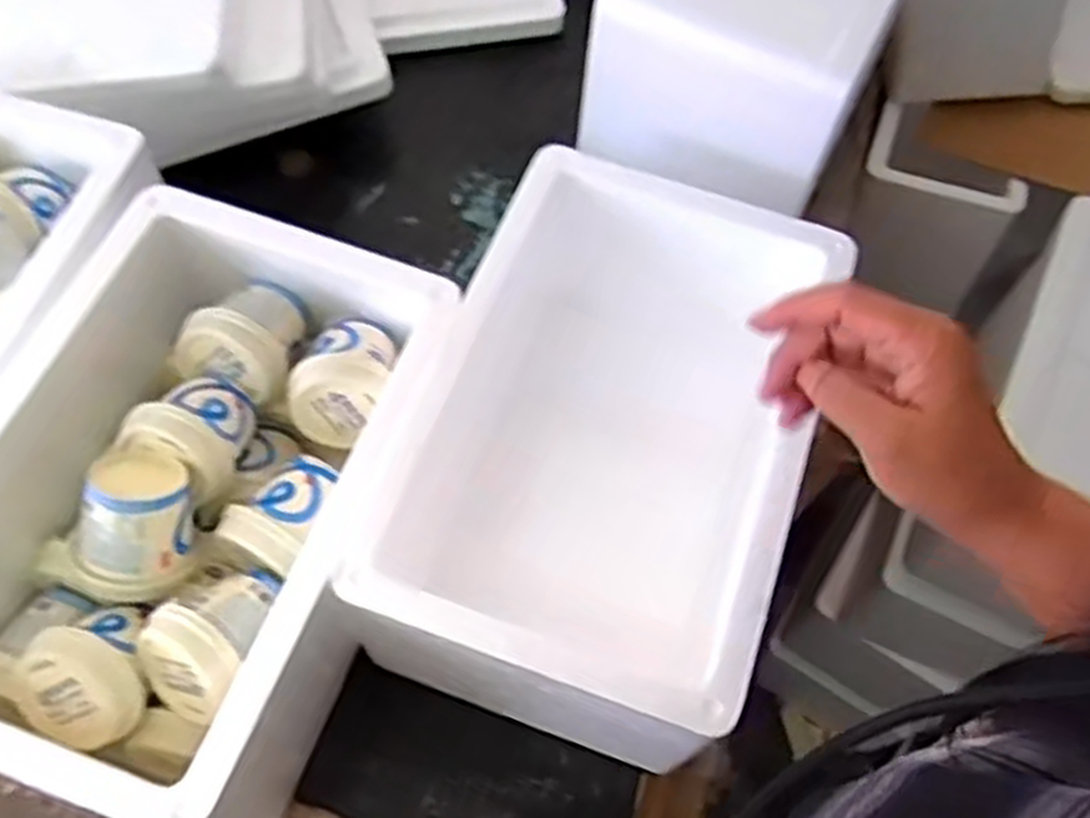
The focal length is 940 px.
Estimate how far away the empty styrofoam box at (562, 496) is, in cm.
58.6
